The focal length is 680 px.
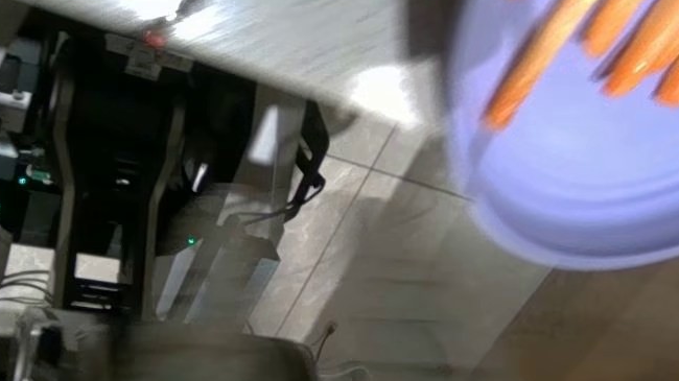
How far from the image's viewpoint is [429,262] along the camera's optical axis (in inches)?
62.34

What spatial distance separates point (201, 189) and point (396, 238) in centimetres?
62.4

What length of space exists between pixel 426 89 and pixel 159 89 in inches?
27.97

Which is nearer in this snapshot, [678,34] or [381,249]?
[678,34]

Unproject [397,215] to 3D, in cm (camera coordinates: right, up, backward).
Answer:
(11.4, -5.6, -147.2)

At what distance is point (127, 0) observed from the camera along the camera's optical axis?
7.35 inches

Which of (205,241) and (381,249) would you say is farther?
(381,249)

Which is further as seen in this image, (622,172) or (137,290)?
(137,290)

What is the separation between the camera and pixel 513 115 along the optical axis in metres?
0.222

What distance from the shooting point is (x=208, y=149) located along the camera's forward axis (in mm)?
965

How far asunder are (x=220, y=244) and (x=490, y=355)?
3.578 ft

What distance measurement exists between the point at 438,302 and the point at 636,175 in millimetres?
1438

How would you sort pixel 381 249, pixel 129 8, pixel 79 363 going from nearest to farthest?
1. pixel 129 8
2. pixel 79 363
3. pixel 381 249

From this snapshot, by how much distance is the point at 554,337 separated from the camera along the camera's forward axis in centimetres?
189.5

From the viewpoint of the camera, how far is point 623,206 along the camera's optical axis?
26.0cm

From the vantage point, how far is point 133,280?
2.848 ft

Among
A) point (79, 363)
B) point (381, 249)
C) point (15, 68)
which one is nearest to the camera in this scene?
point (79, 363)

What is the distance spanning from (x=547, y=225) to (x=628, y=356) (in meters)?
2.006

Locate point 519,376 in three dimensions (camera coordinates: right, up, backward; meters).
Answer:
(0.485, -0.514, -1.929)

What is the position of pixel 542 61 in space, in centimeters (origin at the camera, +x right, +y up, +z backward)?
(5.7, 3.6, -21.1)

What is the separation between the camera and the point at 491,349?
5.978ft

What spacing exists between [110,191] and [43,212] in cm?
10.3

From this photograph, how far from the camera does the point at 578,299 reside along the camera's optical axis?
72.64 inches
